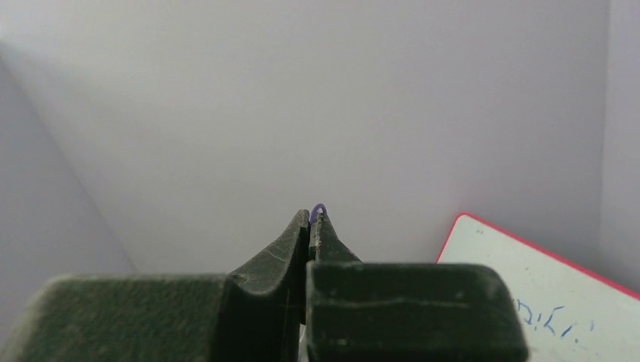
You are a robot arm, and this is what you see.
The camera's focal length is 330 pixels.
Check: the spot at pixel (602, 183) nearer than 30 centimetres to camera? Write 1 for yes and 0 for no.
0
At what distance from the camera does the spot at pixel (407, 254) appear in centimetres? Leave out the unit.
75.5
Along the viewing direction, how far away is the spot at pixel (55, 173) in centimetres? Leave out the unit.
82.6
What's the distance from my viewpoint to the spot at pixel (530, 140) in centimetres? Leave out the unit.
59.0
Depth to the spot at pixel (236, 72), please. Answer in centimetres. Leave out the unit.
65.7
